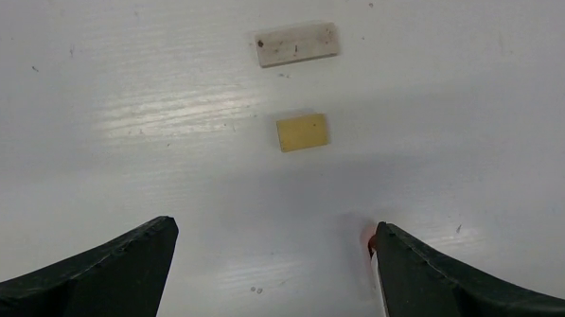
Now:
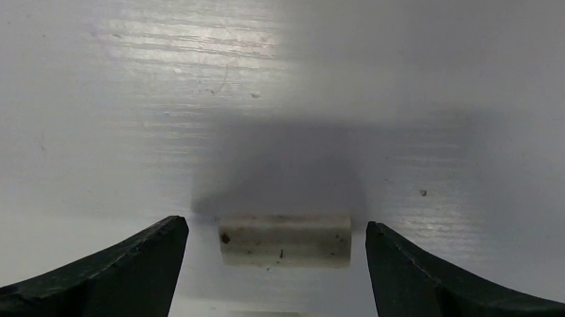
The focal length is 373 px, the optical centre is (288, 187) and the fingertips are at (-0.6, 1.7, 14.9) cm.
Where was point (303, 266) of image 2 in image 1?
[310, 57]
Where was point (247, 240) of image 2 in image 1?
[274, 42]
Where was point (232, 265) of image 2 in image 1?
[265, 67]
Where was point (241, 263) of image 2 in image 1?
[272, 62]
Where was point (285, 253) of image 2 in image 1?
[298, 47]
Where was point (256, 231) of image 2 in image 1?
[279, 34]
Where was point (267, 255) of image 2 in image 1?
[287, 51]
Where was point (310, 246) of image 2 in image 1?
[312, 40]
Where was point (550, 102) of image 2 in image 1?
out of view
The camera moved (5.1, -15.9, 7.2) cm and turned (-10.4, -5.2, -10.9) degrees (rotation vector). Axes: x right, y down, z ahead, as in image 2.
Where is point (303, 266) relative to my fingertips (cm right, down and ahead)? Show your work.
In image 1: (310, 57)
Lens distortion: small
Without the rotation = (310, 57) rotated by (10.4, 5.2, 10.9) degrees = (381, -16)
Parallax in y = -16 − 266 = -282 px
Pixels from centre = -16 − 187 = -203 px
Depth = (focal length × move down − pixels from centre × move ahead) ÷ parallax = (373 × (-15.9) − (-203) × 7.2) ÷ (-282) = (-5930.7 − (-1461.6)) ÷ (-282) = -4469.1 ÷ (-282) = 15.8 cm
Right of the camera = (x − centre x) × depth ÷ focal length = (303 − 288) × 15.8 ÷ 373 = 0.6 cm
Down from the camera = (y − centre y) × depth ÷ focal length = (266 − 187) × 15.8 ÷ 373 = 3.3 cm
Offset = (right, down, depth) − fingertips = (0.6, 3.3, 15.8) − (-0.6, 1.7, 14.9) = (1.2, 1.6, 0.9) cm
Between the fingers? no
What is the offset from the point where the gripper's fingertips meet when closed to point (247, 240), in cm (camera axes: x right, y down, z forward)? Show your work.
In image 1: (274, 42)
Lens distortion: small
Without the rotation = (274, 42) rotated by (10.4, 5.2, 10.9) degrees = (345, -40)
Parallax in y = -40 − 240 = -280 px
Pixels from centre = -40 − 187 = -227 px
Depth = (focal length × move down − pixels from centre × move ahead) ÷ parallax = (373 × (-15.9) − (-227) × 7.2) ÷ (-280) = (-5930.7 − (-1634.4)) ÷ (-280) = -4296.3 ÷ (-280) = 15.3 cm
Right of the camera = (x − centre x) × depth ÷ focal length = (247 − 288) × 15.3 ÷ 373 = -1.7 cm
Down from the camera = (y − centre y) × depth ÷ focal length = (240 − 187) × 15.3 ÷ 373 = 2.2 cm
Offset = (right, down, depth) − fingertips = (-1.7, 2.2, 15.3) − (-0.6, 1.7, 14.9) = (-1.1, 0.5, 0.4) cm
Between the fingers? yes
